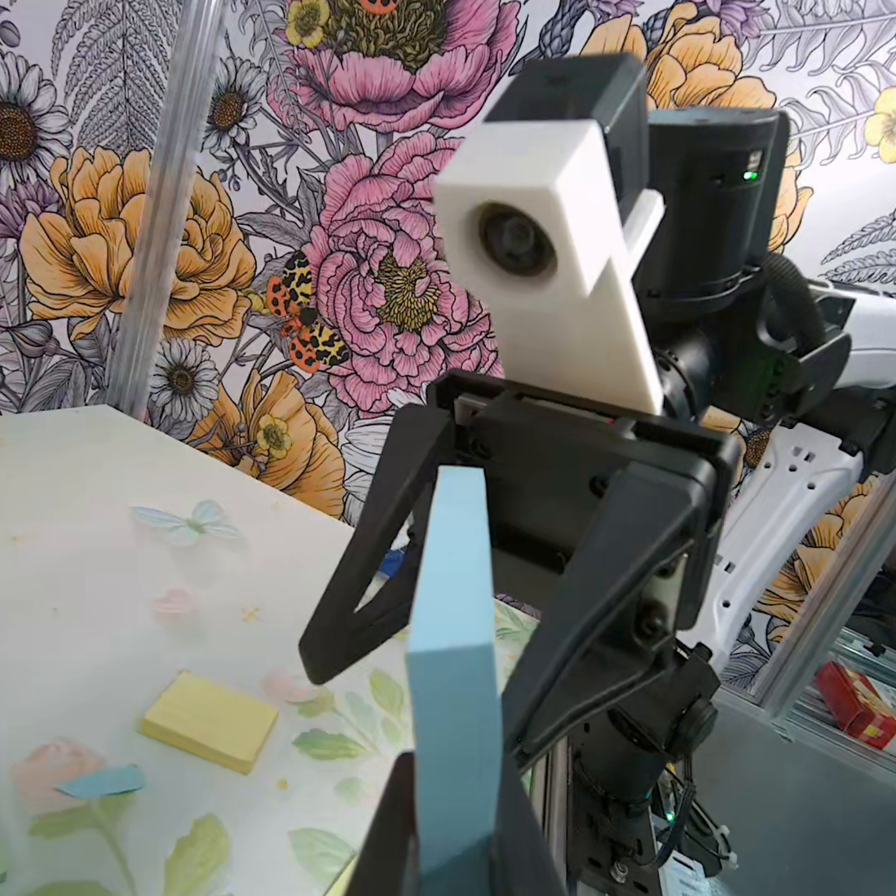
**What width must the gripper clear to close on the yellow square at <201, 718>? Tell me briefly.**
Around 4.9 cm, I'd say.

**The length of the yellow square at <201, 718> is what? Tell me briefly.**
I'd say 7.9 cm.

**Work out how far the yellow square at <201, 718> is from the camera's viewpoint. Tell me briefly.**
About 37.9 cm.

